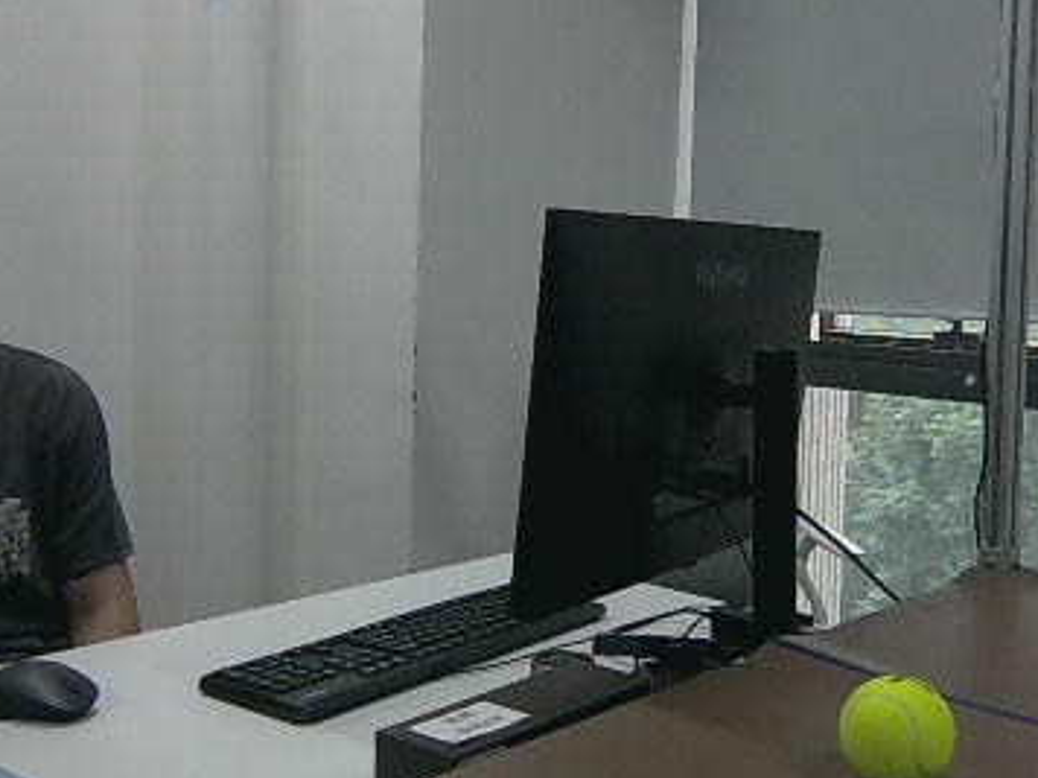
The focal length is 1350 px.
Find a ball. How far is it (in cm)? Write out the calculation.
Location: (893, 721)
Opposite edges: (838, 734), (954, 734)
Apparent size = 954 - 838 = 116 px
Physical size ~ 6.9 cm
Depth = focal length * physical size / apparent size = 1350 * 6.9 / 116 = 80.3 cm
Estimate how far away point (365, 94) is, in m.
2.357
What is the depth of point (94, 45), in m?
2.450
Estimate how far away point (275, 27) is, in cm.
247.9
